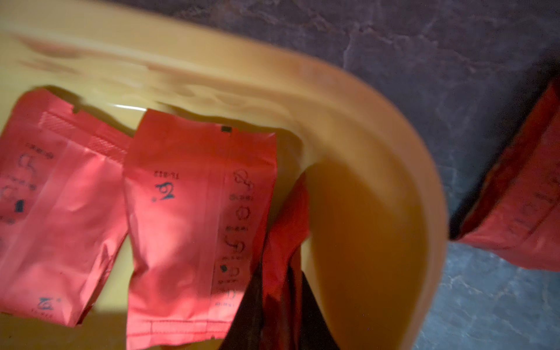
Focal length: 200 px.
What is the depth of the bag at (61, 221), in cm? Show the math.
Physical span: about 10.2 cm
Endpoints: (58, 323), (66, 102)
Apparent span = sqrt((66 - 58)^2 + (323 - 102)^2) = 221 px
Distance = focal length * physical span / apparent span = 200 * 10.2 / 221 = 9.2 cm
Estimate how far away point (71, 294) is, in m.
0.099
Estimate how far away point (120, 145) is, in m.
0.093
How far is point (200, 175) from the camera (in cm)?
8.2
